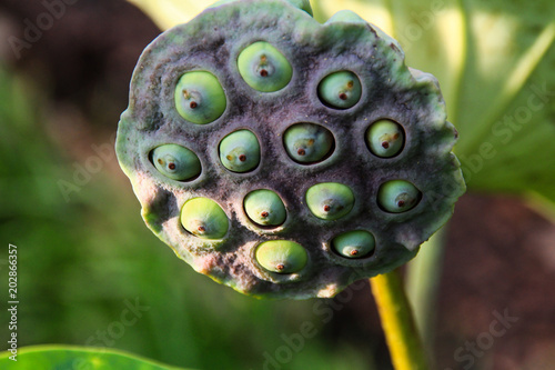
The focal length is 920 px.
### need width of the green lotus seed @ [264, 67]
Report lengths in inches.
0.5 inches.

